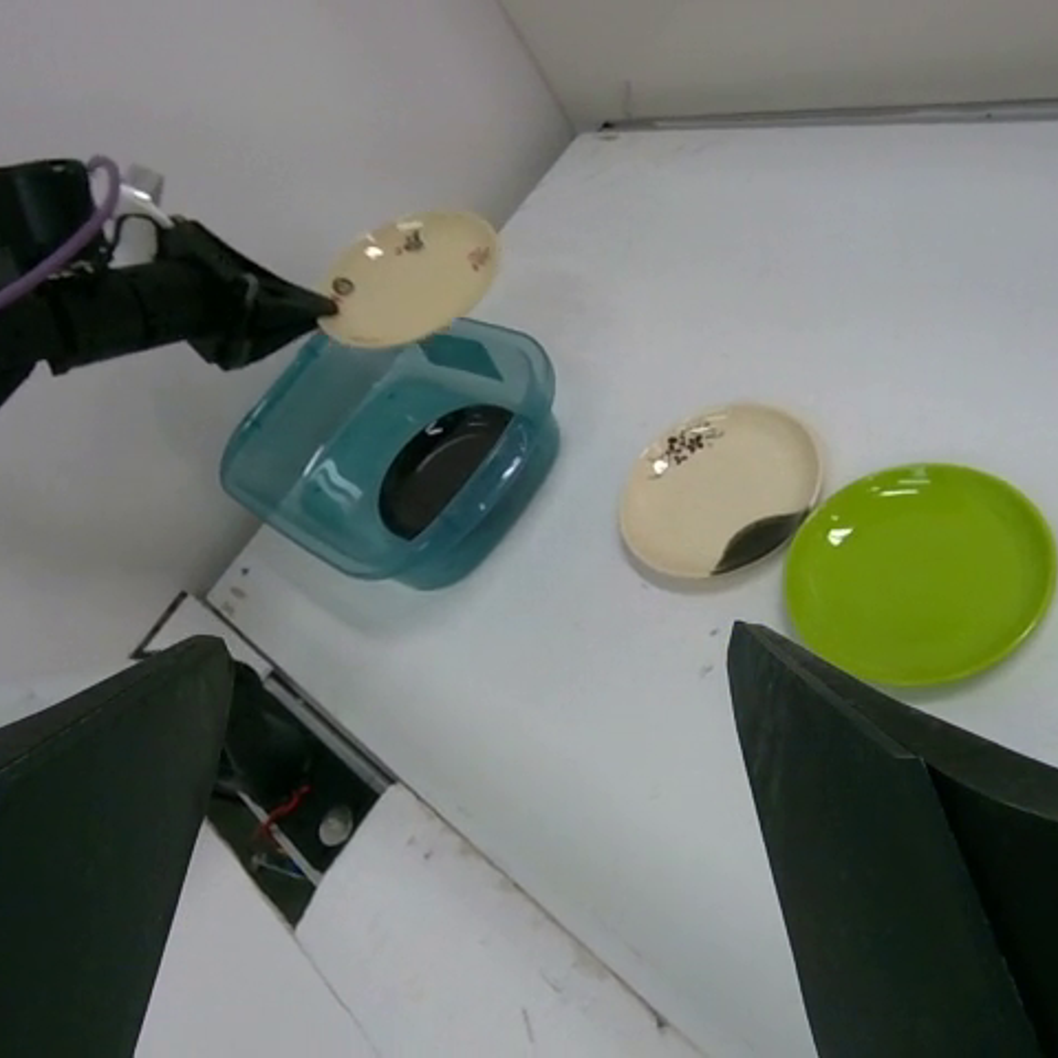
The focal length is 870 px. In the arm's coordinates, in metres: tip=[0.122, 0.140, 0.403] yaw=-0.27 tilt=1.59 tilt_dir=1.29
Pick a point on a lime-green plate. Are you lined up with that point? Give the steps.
Lime-green plate: at (924, 571)
Going straight down, the gripper lands at: (913, 1043)
Offset right in the image ≈ 0.079 m
Offset up in the image ≈ 0.239 m
Image right, in the arm's axes = (cos(yaw), sin(yaw)) = (cos(-0.27), sin(-0.27)) = (0.964, -0.267)
Image up, in the arm's axes = (-sin(yaw), cos(yaw)) = (0.267, 0.964)
Move = offset right × image right + offset up × image up = 0.079 × (0.964, -0.267) + 0.239 × (0.267, 0.964) = (0.140, 0.209) m
New position = tip + move = (0.122, 0.140) + (0.140, 0.209) = (0.262, 0.349) m
Distance to move = √(0.140² + 0.209²) = 0.252 m
Lined up (within 0.02 m)? 0.252 ≥ 0.02, so no
